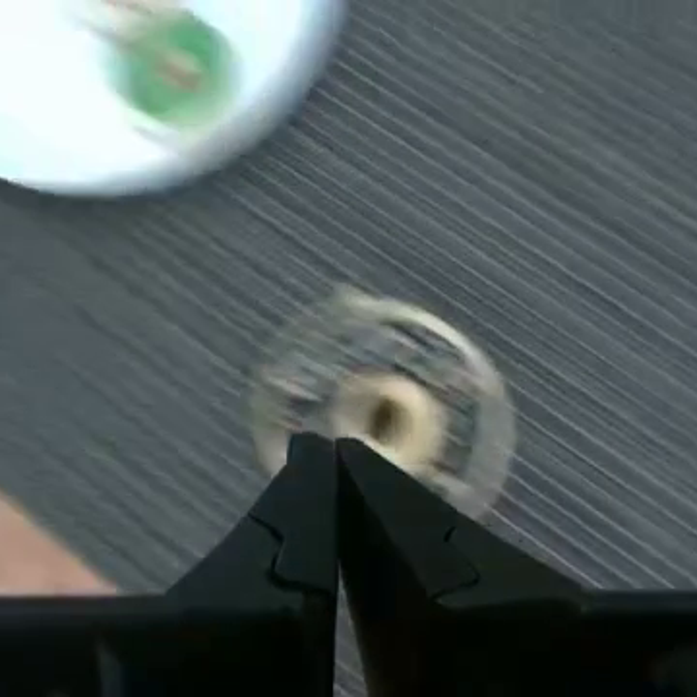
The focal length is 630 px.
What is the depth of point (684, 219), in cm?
24.5
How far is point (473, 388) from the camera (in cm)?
21.5
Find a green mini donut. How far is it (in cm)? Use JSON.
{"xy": [175, 57], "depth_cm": 24.6}
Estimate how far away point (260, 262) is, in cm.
25.4
